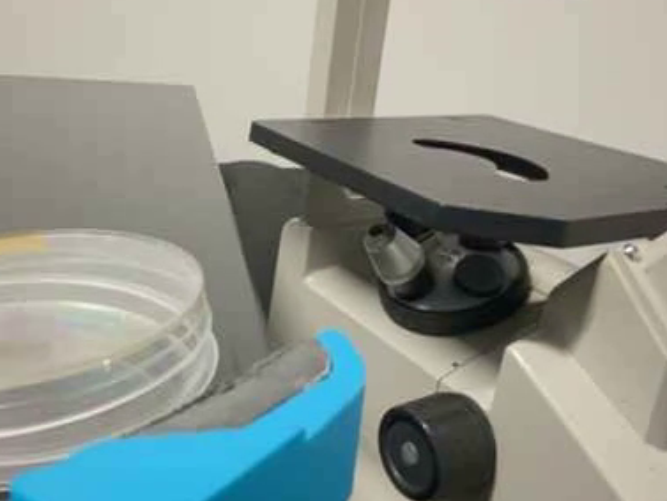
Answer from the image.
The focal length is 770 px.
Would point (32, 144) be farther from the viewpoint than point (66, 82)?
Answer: no
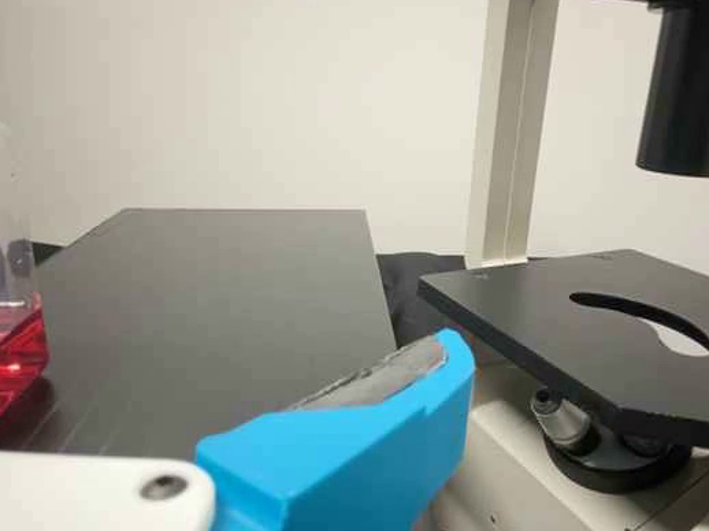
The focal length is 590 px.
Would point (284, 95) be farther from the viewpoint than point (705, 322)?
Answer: yes
